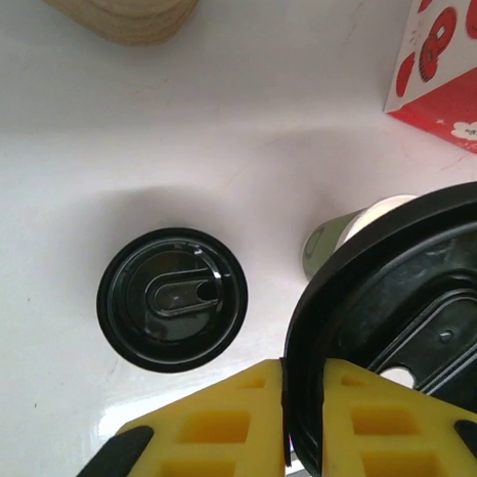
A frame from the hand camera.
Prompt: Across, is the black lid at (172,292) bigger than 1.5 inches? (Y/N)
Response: Y

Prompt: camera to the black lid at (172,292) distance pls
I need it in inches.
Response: 10.3 inches

